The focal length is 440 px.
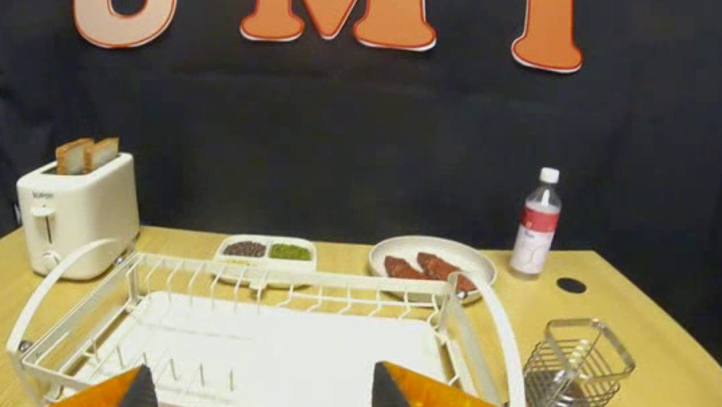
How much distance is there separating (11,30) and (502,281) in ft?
3.659

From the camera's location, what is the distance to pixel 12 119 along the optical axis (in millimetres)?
708

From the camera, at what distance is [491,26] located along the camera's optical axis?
0.725m

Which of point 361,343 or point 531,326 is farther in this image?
point 531,326

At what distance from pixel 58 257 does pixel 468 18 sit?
2.603ft

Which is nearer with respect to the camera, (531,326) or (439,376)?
(439,376)

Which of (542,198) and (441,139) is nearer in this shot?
(542,198)

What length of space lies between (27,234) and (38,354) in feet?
0.890

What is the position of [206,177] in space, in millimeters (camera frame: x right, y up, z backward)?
(-296, 58, -807)

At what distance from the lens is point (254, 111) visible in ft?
2.520

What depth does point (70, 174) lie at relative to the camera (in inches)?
19.15

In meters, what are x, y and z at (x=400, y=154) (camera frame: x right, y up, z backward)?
(0.075, 0.101, -0.802)

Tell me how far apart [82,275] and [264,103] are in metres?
0.466

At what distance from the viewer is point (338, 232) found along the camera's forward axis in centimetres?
84.7

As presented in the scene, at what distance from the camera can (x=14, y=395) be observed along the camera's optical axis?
10.20 inches

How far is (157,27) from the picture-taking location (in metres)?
0.701

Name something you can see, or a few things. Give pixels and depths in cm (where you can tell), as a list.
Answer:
- white wire dish rack [248,351]
- small wire basket [576,371]
- bottle [536,225]: 65.1 cm
- white toaster [78,214]: 45.4 cm

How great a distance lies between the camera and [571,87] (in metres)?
0.766
